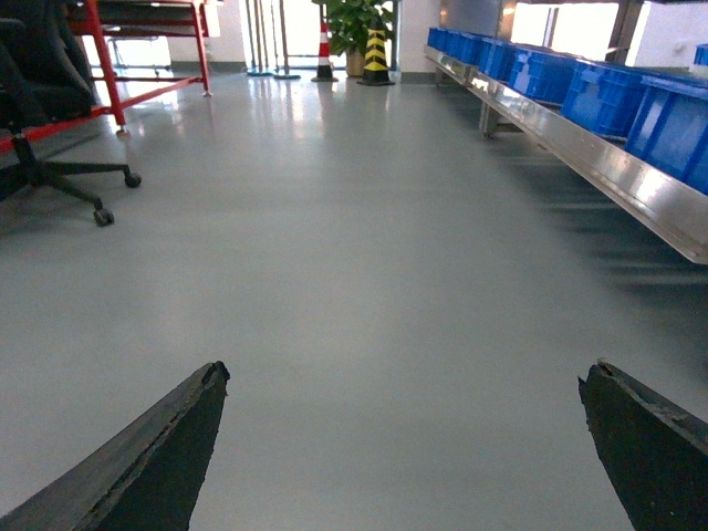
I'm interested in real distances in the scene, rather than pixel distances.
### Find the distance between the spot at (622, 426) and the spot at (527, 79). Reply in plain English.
The direct distance between the spot at (622, 426) and the spot at (527, 79) works out to 1.75 m.

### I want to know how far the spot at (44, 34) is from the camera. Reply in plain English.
Looking through the camera, the spot at (44, 34) is about 1.34 m away.

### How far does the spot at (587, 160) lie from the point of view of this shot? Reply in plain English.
Seen from the camera, the spot at (587, 160) lies at a depth of 1.11 m.

